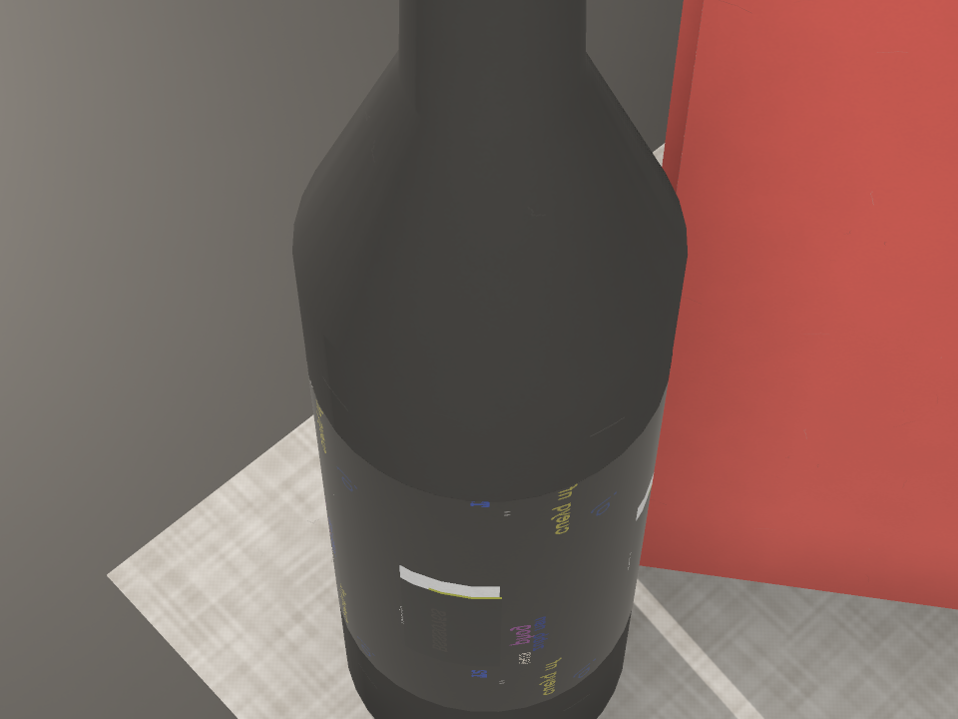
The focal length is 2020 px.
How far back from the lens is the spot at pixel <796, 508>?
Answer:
51.6 centimeters
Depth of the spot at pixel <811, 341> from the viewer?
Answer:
45.0 centimeters
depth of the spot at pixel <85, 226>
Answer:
61.8 centimeters
